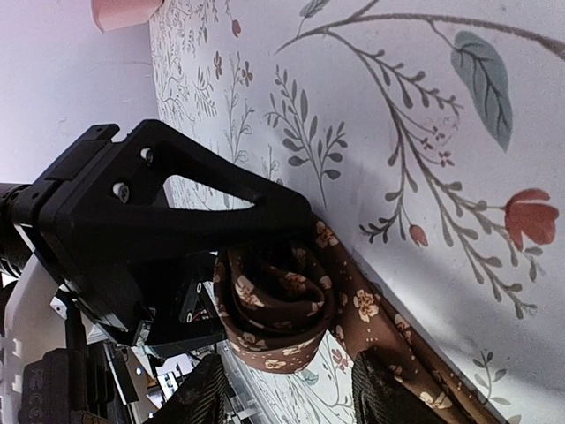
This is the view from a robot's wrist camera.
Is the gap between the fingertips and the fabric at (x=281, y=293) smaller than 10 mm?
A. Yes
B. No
B.
